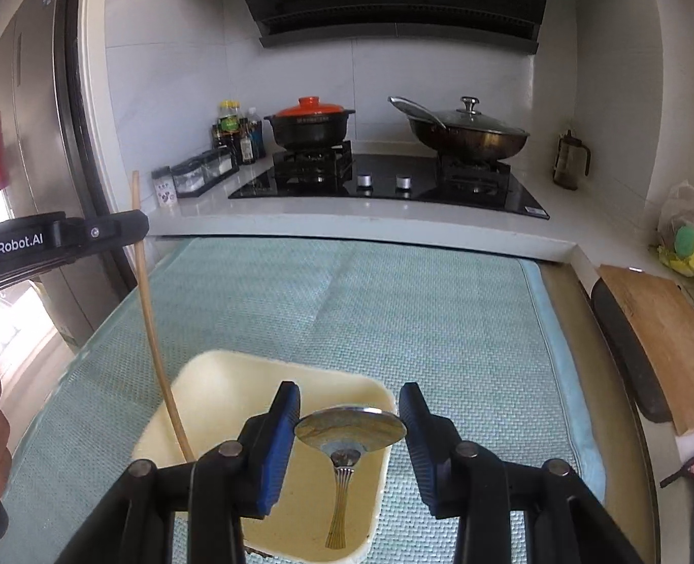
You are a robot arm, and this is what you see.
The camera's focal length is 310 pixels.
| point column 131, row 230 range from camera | 0.143 meters |
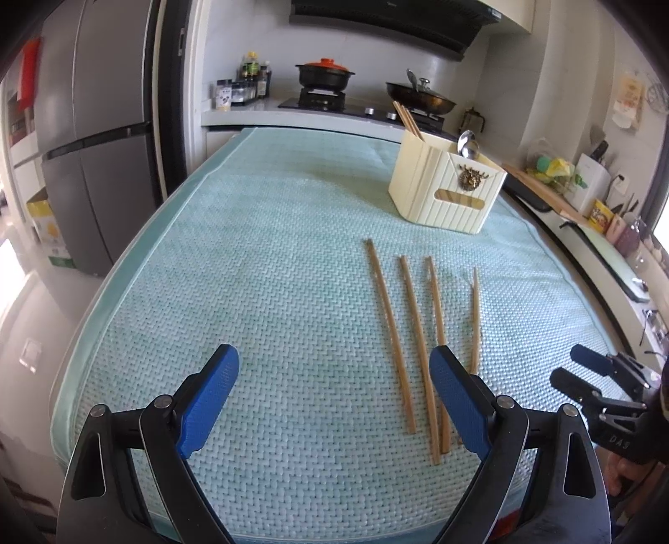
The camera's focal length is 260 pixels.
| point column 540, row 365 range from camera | 0.213 meters |
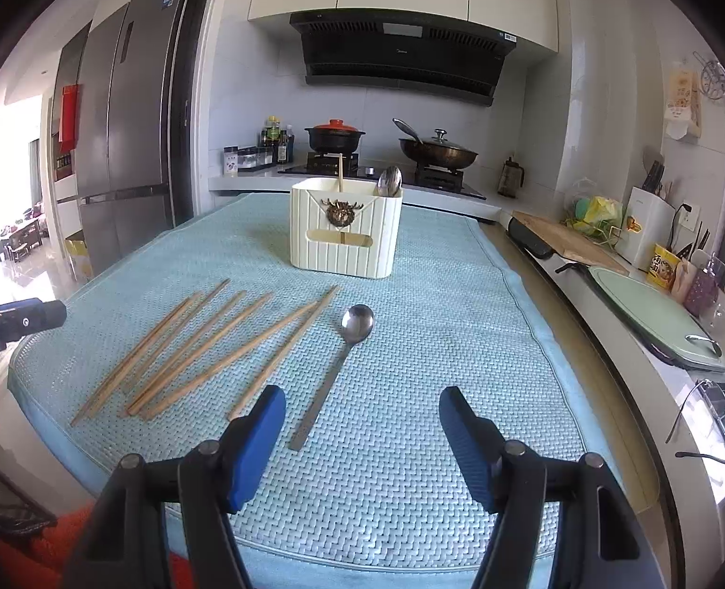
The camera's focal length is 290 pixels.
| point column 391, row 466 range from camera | 0.183 meters |
